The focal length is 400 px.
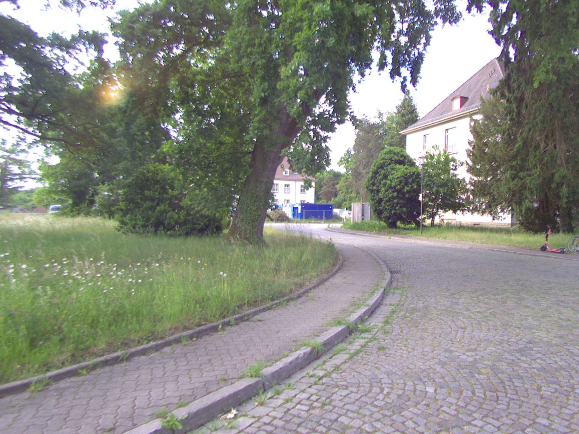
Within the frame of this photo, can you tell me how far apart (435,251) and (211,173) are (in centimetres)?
964

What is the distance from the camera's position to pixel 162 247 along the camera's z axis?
39.2 ft

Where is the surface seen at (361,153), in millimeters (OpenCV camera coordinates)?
(14283, -12131, 77274)

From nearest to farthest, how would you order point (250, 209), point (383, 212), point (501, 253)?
point (250, 209) → point (501, 253) → point (383, 212)

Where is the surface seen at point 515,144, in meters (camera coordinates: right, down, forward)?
(14.01, -4.35, 23.59)

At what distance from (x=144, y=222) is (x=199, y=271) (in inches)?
487

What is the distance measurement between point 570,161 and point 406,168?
1093 cm

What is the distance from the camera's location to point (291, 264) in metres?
9.58

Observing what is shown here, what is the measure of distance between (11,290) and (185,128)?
33.4ft

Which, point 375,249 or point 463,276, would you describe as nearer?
point 463,276

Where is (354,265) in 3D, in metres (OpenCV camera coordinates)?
(1.86, 1.34, 11.08)

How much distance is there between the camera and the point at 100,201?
122 ft

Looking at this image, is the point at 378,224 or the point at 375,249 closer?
the point at 375,249

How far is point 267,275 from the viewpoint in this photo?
811 centimetres

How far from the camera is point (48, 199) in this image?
4089 centimetres

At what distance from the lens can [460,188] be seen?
89.1 feet

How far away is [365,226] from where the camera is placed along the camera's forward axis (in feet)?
113

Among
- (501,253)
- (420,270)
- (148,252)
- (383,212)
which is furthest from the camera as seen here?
(383,212)

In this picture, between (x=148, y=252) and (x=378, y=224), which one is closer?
(x=148, y=252)

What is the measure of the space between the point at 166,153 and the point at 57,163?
29871 millimetres

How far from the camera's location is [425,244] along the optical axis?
1977 centimetres

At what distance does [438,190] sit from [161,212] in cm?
2221

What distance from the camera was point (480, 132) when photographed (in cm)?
2681
